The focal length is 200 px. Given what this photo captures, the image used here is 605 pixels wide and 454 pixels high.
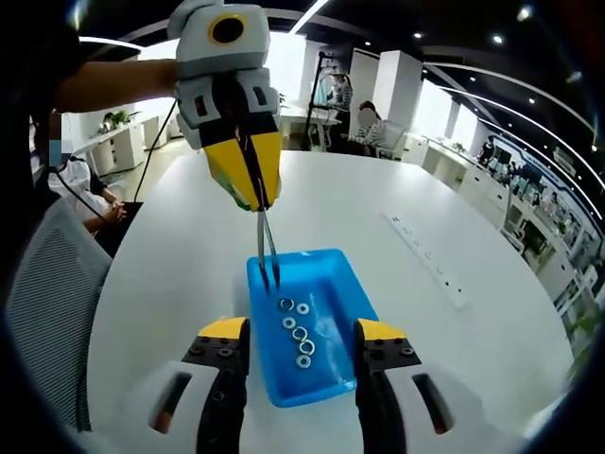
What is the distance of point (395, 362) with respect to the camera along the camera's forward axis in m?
0.062

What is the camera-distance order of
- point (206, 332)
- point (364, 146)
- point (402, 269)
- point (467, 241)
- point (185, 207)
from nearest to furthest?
point (206, 332), point (402, 269), point (185, 207), point (467, 241), point (364, 146)

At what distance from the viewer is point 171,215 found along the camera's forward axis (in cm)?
34.9

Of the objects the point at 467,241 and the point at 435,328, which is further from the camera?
the point at 467,241

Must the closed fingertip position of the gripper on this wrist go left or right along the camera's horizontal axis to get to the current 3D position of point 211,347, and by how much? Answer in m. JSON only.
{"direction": "left", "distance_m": 0.045}

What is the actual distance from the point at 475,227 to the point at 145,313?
0.881 meters

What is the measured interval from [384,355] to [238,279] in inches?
9.10

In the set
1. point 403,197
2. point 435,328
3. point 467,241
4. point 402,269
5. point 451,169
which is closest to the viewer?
point 435,328

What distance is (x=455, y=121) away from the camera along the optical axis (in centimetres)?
376.4

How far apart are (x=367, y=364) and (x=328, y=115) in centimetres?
231.0

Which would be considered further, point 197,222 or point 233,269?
point 197,222

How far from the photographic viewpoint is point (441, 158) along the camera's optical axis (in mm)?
2492

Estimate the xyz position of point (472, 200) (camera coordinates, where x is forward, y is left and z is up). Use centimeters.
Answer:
(173.2, -200.5, 36.2)

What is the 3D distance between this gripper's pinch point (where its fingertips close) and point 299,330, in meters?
0.104

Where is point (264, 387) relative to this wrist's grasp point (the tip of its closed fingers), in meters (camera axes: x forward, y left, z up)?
(0.030, 0.044, -0.098)

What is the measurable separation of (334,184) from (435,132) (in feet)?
17.646

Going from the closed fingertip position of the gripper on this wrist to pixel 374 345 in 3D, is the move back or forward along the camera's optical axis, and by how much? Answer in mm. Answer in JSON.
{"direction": "back", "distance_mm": 49}

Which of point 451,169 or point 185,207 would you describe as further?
point 451,169

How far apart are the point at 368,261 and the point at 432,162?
3.137 meters

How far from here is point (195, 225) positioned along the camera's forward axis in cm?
33.6

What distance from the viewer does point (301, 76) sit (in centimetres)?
307.6

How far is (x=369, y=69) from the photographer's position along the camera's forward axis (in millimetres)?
3058

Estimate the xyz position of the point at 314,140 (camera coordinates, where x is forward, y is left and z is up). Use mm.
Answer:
(2261, -129, 1109)

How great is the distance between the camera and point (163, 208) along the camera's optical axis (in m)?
0.362

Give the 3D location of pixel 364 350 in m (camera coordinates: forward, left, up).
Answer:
(0.075, -0.027, -0.053)

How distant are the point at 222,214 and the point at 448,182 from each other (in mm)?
3494

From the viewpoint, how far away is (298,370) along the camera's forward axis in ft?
0.576
